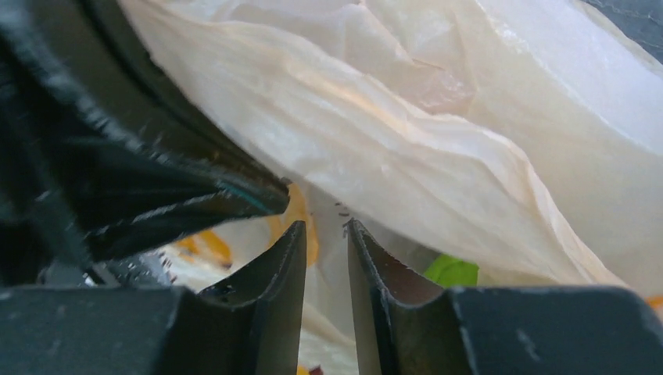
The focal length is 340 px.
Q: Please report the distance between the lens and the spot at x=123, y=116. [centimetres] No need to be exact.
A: 8 centimetres
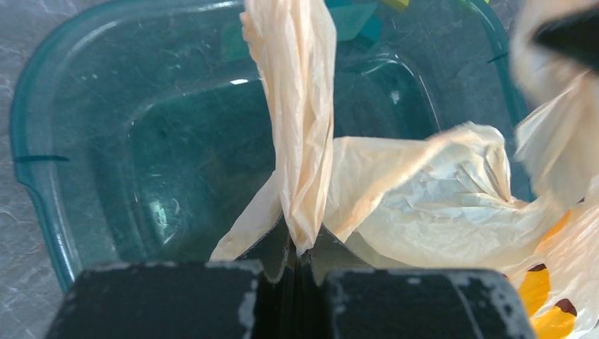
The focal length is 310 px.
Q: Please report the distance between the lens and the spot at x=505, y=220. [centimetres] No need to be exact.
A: 15 centimetres
